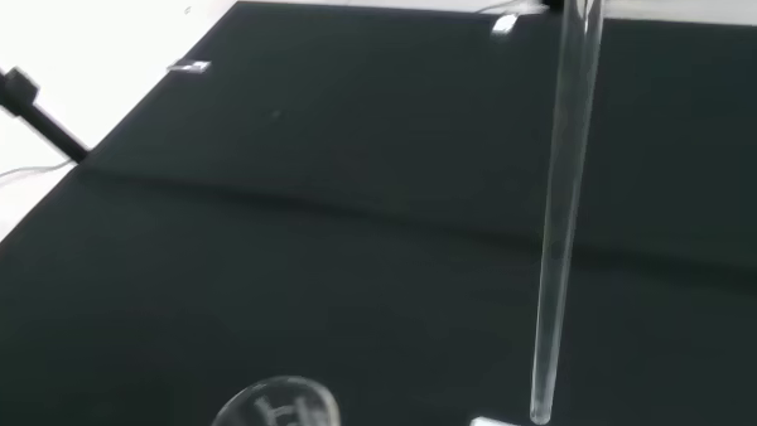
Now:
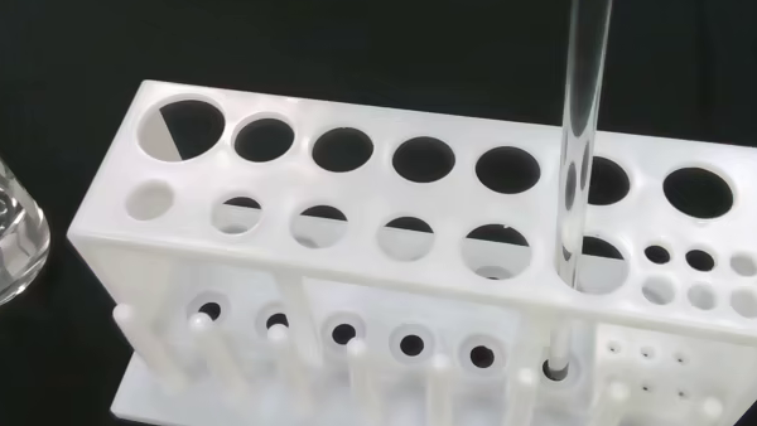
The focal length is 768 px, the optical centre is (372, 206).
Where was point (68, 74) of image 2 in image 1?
[368, 363]
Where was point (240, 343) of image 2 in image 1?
out of view
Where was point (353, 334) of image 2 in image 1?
out of view
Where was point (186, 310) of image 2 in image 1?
out of view
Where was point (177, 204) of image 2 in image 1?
out of view
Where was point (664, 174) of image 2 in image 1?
out of view
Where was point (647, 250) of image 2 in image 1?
out of view
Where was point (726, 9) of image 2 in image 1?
out of view
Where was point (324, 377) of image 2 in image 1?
out of view
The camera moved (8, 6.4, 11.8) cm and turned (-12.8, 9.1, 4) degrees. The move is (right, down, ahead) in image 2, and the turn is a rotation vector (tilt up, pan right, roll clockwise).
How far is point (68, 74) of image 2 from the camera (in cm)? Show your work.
Match in image 1: (368, 363)
Lens distortion: small
With the camera's turn undone = (368, 363) rotated by (12.8, -9.1, -4) degrees = (251, 194)
Disparity in x = 251 - 68 = 183 px
Pixels from centre = 251 - 372 = -121 px
Depth = (focal length * move right - pixels from centre * move ahead) / disparity = (768 * 8 - (-121) * 11.8) / 183 = (6144 - (-1427.8)) / 183 = 7571.8 / 183 = 41.4 cm
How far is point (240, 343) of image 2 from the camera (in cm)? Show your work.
Match in image 1: out of view, so can't triangulate
Depth by eye ~ 32.0 cm
